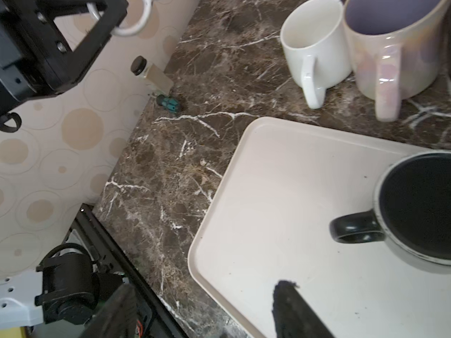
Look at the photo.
<question>Imagine arms parked at each side of the frame. Which arm, left or right, would need to stretch more to reach the pale tray located at x=308, y=174?</question>
<answer>Left.</answer>
<question>Suppose the image is mirrored so that its top and bottom trade places. Is the dark-lined mug then on the left or right side?</question>
<answer>Right.</answer>
